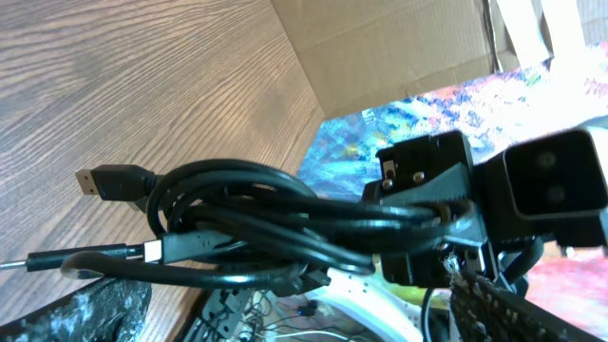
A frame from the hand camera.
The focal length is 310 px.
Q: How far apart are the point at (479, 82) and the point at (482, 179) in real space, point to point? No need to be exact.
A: 66 cm.
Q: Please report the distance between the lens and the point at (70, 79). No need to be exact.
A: 34 cm.
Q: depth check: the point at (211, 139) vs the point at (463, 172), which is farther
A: The point at (211, 139).
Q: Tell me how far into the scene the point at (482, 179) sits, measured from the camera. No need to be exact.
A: 20 cm.
